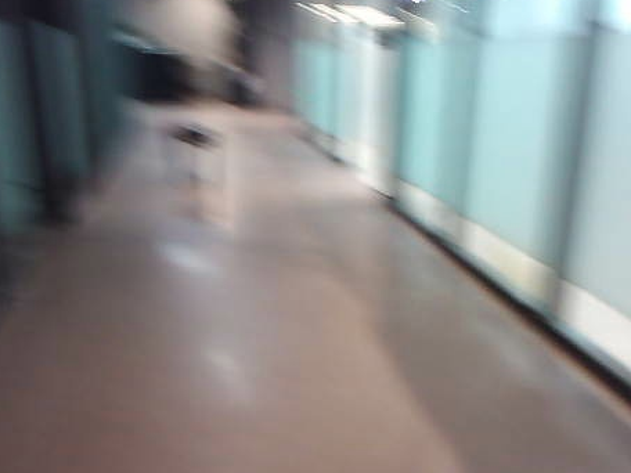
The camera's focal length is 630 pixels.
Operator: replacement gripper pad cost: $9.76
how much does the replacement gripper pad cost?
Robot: $9.76
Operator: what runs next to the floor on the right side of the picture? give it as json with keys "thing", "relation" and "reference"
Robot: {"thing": "pale greenish panels", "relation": "next to", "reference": "floor"}
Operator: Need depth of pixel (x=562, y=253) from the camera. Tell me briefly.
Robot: Close to 2.57 metres.
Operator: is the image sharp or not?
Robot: no, it's very blurry
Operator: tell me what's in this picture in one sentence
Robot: an indoor hallway with a shiny brownish floor, pale greenish panels along the right, darker panels on the left and a small blurry pale shape with a dark top further down.
